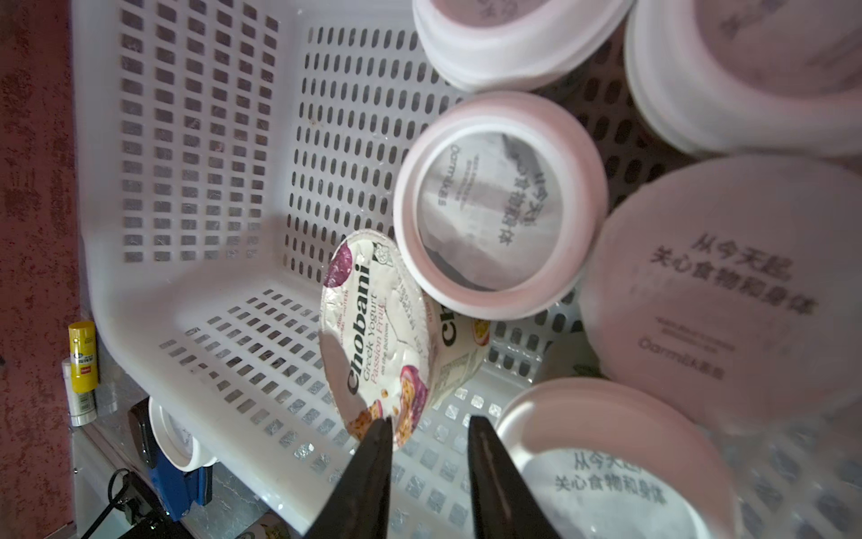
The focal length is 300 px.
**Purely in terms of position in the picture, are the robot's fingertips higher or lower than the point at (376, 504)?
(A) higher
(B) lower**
(A)

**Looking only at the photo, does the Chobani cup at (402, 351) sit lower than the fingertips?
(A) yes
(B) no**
(B)

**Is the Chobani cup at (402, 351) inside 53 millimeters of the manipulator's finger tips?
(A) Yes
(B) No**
(A)

